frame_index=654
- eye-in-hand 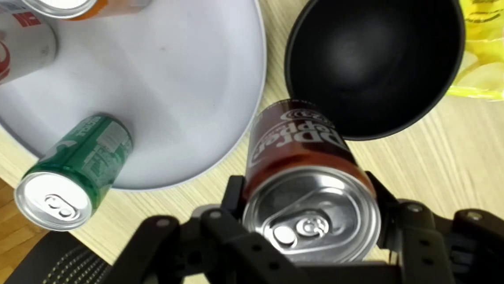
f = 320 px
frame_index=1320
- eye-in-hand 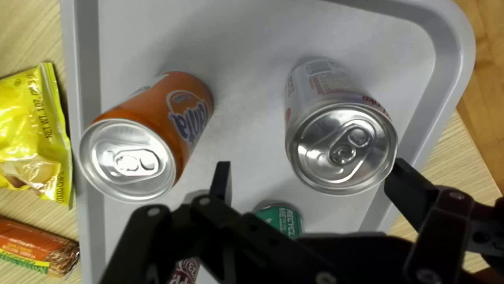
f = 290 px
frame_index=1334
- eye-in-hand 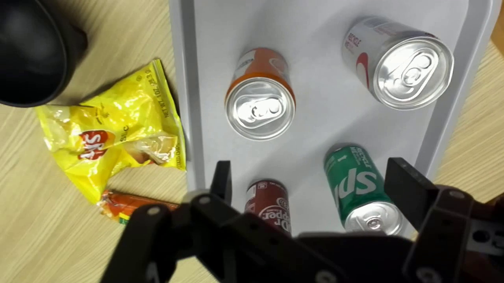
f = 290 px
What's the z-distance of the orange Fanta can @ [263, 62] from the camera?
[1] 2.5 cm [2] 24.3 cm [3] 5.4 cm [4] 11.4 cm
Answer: 2
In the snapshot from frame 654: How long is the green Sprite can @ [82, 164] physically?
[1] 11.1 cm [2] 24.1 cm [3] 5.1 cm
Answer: 1
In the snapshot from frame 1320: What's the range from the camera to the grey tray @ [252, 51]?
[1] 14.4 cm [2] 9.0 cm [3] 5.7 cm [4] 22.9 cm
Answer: 4
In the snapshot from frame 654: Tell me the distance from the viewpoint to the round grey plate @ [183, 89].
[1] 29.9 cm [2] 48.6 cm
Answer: 1
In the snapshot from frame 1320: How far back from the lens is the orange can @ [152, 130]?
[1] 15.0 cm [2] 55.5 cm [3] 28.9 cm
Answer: 1
